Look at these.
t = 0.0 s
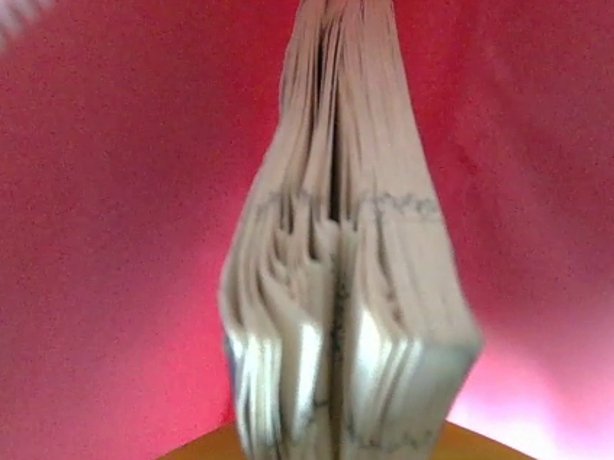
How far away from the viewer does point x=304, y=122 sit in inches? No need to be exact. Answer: 3 inches
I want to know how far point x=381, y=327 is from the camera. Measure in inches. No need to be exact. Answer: 2 inches
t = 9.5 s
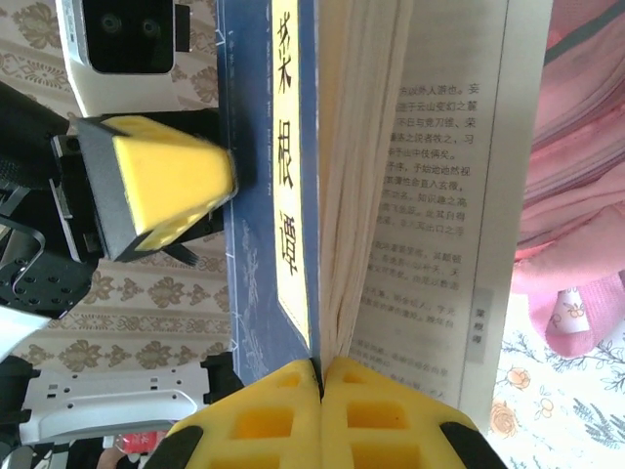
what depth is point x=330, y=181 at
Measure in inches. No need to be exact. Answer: 3 inches
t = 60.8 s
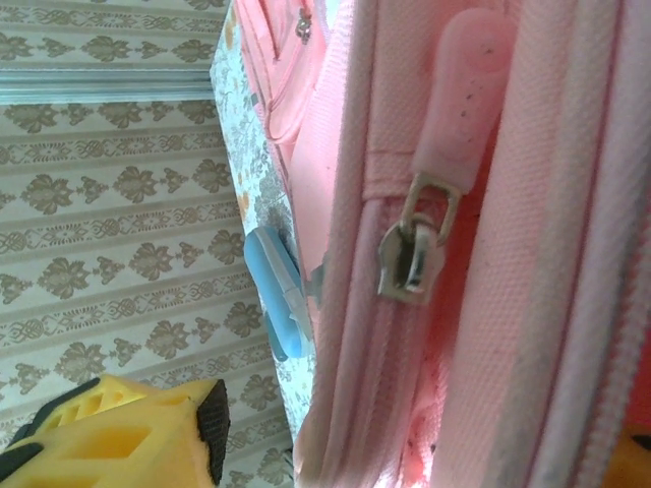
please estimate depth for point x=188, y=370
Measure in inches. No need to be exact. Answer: 28 inches
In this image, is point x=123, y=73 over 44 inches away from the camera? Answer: no
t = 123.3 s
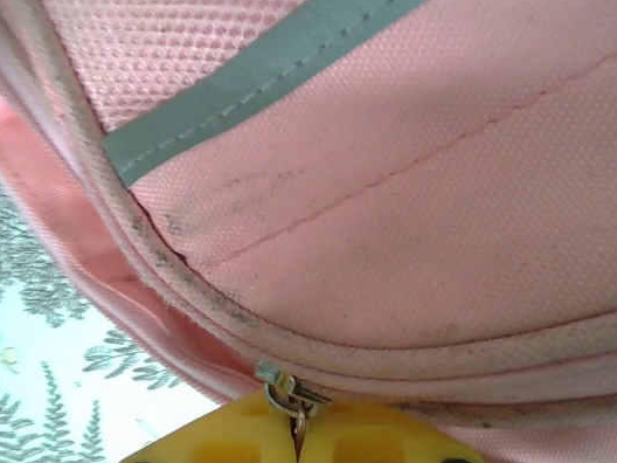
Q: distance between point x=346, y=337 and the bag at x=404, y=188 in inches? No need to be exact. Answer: 1 inch
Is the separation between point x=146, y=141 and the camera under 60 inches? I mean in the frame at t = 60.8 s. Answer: yes
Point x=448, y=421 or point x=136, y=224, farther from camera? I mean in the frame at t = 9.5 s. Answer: point x=136, y=224
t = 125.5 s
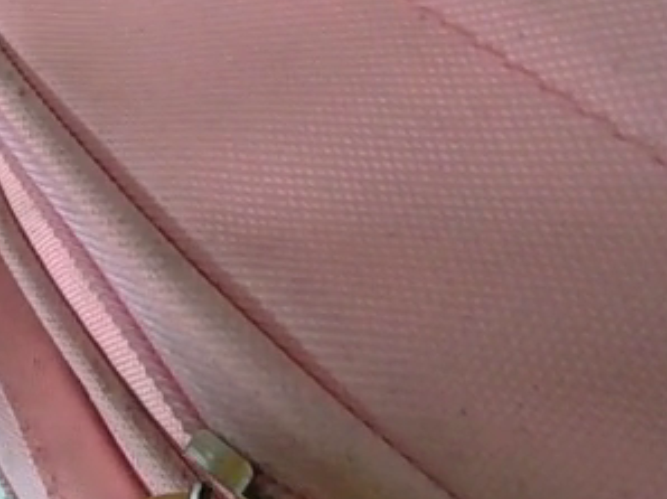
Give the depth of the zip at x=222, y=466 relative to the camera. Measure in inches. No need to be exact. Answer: 3 inches
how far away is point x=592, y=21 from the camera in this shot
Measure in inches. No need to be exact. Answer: 3 inches
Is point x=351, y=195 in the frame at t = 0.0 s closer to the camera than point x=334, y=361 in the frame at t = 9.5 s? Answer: yes
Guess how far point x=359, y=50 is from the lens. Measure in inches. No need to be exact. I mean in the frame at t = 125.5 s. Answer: 3 inches
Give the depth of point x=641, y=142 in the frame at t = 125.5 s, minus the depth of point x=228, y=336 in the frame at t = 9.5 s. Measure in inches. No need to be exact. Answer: -31 inches
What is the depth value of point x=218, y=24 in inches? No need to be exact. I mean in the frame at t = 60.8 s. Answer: 25 inches
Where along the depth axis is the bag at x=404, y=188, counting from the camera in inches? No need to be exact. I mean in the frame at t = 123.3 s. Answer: 3 inches
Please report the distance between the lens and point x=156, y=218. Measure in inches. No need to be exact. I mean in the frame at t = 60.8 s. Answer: 28 inches
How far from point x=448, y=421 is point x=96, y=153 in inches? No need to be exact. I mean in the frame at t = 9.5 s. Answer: 6 inches
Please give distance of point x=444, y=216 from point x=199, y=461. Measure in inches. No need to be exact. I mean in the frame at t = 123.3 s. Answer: 2 inches
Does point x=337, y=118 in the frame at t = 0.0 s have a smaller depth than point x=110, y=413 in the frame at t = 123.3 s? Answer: yes
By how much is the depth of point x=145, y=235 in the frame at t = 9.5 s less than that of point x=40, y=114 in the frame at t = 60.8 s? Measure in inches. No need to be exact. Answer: 20 inches
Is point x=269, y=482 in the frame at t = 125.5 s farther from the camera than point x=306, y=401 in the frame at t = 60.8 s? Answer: no
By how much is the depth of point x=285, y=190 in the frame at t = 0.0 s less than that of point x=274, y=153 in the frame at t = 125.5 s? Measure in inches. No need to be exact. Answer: 1 inch
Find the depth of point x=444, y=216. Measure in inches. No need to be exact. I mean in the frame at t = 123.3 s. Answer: 3 inches
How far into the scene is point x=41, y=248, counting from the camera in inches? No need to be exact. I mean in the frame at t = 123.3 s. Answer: 7 inches
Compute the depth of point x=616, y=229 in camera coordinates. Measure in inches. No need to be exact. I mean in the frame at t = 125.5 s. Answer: 3 inches
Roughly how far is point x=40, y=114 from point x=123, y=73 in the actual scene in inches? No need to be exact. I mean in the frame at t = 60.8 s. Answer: 6 inches
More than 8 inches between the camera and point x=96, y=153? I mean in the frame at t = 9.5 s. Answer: no
